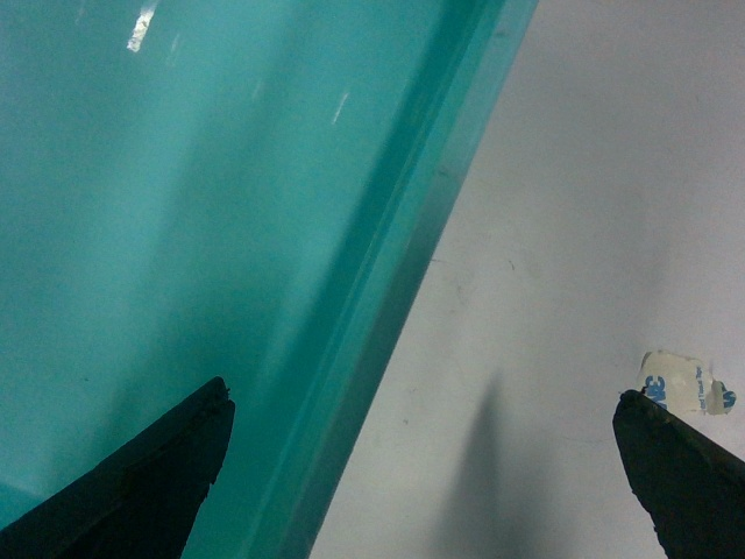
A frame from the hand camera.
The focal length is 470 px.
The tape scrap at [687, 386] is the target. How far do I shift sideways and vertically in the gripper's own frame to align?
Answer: 3.8 inches to the right and 1.6 inches down
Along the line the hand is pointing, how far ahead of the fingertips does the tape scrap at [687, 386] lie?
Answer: ~2.0 inches
